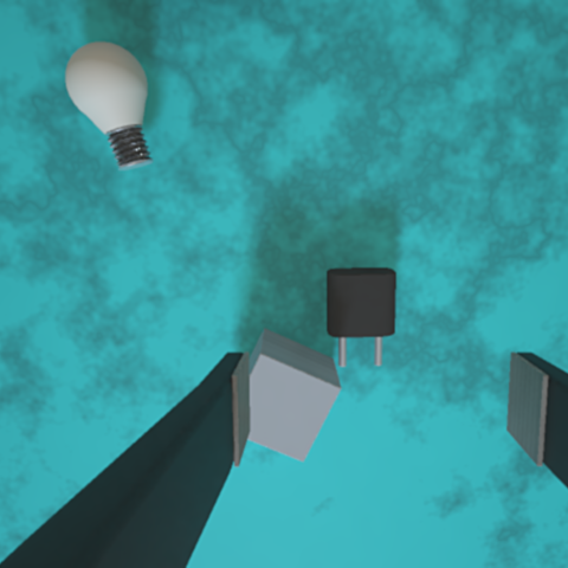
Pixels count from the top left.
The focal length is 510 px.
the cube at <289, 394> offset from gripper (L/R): 3.1cm to the left.
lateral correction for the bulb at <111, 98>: Left.
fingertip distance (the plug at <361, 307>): 10.8cm.
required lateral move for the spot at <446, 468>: Right.
